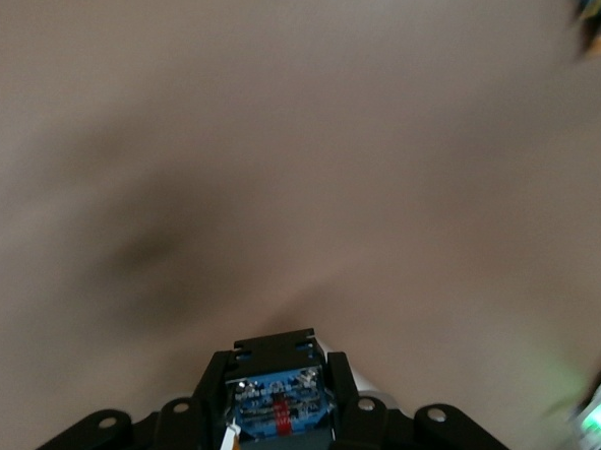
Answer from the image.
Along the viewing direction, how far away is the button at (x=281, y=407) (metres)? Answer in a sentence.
The scene depth at the button at (x=281, y=407) is 0.124 m.
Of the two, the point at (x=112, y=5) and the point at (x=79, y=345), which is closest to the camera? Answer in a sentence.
Looking at the point at (x=112, y=5) and the point at (x=79, y=345), what sits nearer the lens is the point at (x=112, y=5).
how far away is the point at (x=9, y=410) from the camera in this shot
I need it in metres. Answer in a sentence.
The range from the camera to the point at (x=9, y=410) is 0.492 m.
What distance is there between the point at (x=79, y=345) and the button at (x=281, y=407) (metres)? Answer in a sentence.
Taking depth into account, the point at (x=79, y=345) and the button at (x=281, y=407) are 0.442 m apart.
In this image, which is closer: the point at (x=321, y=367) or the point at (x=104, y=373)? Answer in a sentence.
In the depth comparison of the point at (x=321, y=367) and the point at (x=104, y=373), the closer one is the point at (x=321, y=367).
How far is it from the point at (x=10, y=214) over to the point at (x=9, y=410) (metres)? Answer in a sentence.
The real-world distance between the point at (x=10, y=214) and the point at (x=9, y=410) is approximately 0.260 m.
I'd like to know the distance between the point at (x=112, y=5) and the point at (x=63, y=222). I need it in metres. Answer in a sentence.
The actual distance between the point at (x=112, y=5) and the point at (x=63, y=222) is close to 0.225 m.
